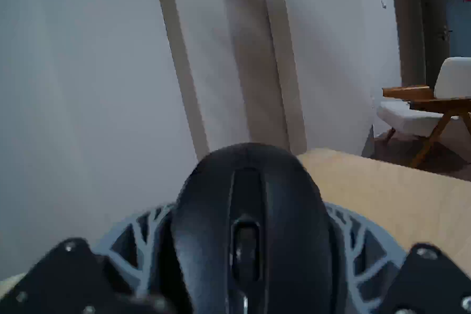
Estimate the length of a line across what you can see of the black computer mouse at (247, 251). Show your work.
Actual span ~ 5.2 cm
Endpoints: (178, 262), (333, 238)
Apparent span = sqrt((333 - 178)**2 + (262 - 238)**2) = 157 px
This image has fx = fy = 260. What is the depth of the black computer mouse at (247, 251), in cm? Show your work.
Distance = focal length * actual span / apparent span = 260 * 5.2 / 157 = 8.6 cm
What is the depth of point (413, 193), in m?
0.355
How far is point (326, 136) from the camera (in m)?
1.885
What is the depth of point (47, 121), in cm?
108.1
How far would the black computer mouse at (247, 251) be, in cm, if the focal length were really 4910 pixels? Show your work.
Distance = focal length * actual span / apparent span = 4910 * 5.2 / 157 = 162.6 cm
